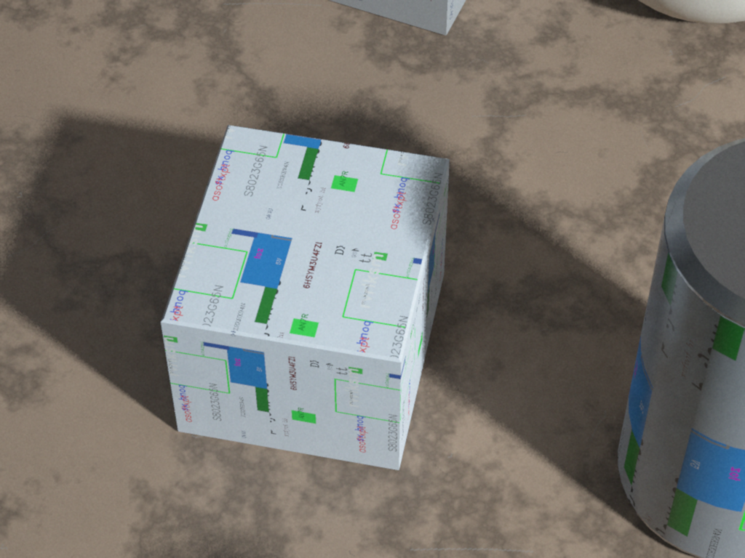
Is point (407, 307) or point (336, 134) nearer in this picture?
point (407, 307)

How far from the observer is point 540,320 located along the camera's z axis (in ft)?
1.956

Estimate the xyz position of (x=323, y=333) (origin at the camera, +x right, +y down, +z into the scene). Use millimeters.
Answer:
(-14, 15, 521)

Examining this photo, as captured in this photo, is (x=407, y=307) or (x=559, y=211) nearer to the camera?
(x=407, y=307)

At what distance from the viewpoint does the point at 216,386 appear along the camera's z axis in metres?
0.545

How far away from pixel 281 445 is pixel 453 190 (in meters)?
0.117

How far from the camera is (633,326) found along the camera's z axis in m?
0.595

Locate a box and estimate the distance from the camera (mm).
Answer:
[308,296], 528 mm

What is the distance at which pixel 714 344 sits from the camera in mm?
463

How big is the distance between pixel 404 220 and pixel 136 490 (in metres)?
0.115

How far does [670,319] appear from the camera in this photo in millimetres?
476

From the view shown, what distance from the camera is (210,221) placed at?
1.788 ft

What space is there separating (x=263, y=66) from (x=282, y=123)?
0.092ft

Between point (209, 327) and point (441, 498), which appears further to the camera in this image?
point (441, 498)

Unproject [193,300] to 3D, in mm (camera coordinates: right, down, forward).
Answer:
(-51, 6, 528)

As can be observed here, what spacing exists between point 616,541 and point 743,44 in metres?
0.212

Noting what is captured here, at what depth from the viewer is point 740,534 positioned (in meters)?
0.525

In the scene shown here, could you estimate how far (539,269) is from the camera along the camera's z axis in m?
0.609
